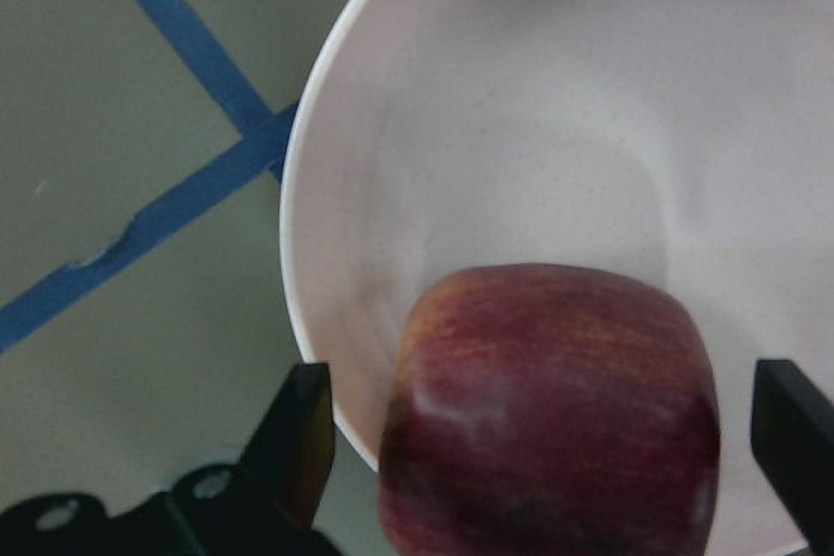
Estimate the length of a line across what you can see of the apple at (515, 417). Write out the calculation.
Real size ≈ 6.4 cm
Endpoints: (387, 417), (718, 417)
Size in the image = 718 - 387 = 331 px
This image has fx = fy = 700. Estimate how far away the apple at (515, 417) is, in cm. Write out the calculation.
Distance from the camera = focal length * real size / size in the image = 700 * 6.4 / 331 = 13.5 cm
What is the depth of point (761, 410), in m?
0.140
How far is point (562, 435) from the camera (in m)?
0.126
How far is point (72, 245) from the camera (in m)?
0.183
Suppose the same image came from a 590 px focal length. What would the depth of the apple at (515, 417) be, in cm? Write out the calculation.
Distance from the camera = focal length * real size / size in the image = 590 * 6.4 / 331 = 11.4 cm
